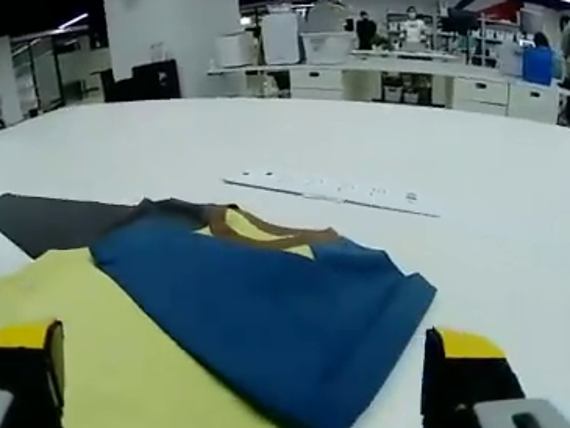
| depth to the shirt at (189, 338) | 20.5 centimetres |
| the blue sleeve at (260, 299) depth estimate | 23.8 centimetres |
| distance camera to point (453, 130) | 64.0 centimetres |
